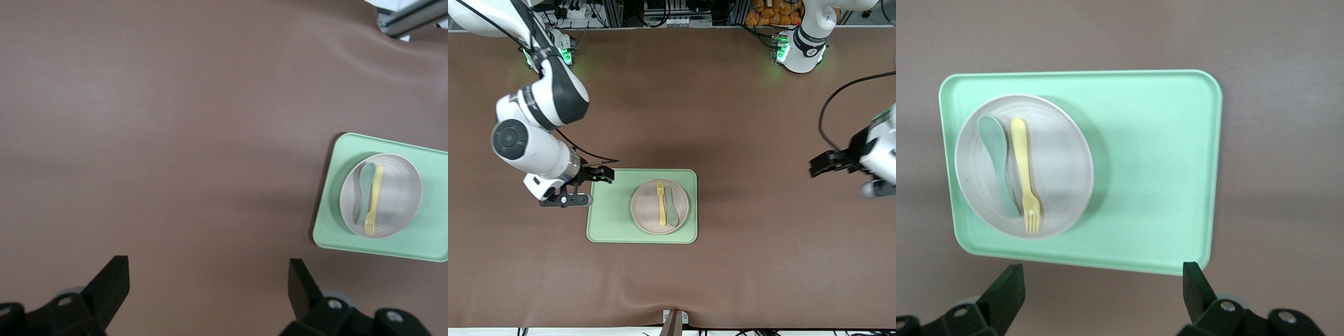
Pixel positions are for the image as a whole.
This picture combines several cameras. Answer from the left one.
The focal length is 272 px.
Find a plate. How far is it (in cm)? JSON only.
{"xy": [401, 189], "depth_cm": 61.3}
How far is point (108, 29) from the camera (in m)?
0.500
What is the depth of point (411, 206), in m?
0.621
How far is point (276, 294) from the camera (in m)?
0.634
